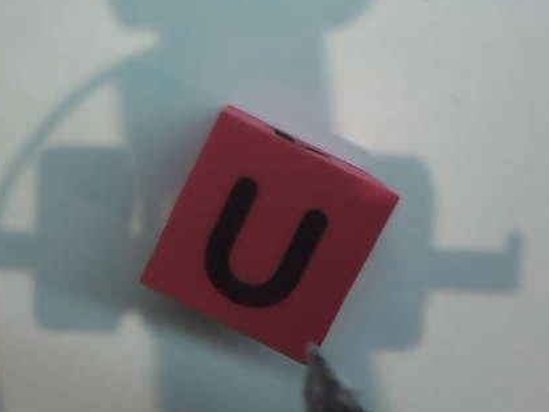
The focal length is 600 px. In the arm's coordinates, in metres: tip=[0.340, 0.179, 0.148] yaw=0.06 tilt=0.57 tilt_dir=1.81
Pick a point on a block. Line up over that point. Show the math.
Block: at (269, 232)
Where the gripper would land: (200, 274)
Error right in the picture: about 0.018 m
Error up in the picture: about 0.012 m
Picture right, in the arm's axes = (cos(yaw), sin(yaw)) = (cos(0.06), sin(0.06)) = (0.998, 0.060)
Picture up, in the arm's axes = (-sin(yaw), cos(yaw)) = (-0.060, 0.998)
Move = error right * picture right + error up * picture up = 0.018 * (0.998, 0.060) + 0.012 * (-0.060, 0.998) = (0.017, 0.013) m
Target = tip + move = (0.340, 0.179) + (0.017, 0.013) = (0.357, 0.192) m
Length of the move = sqrt(0.017^2 + 0.013^2) = 0.021 m
Lined up to begin with (within 0.02 m)? 0.021 >= 0.02, so no
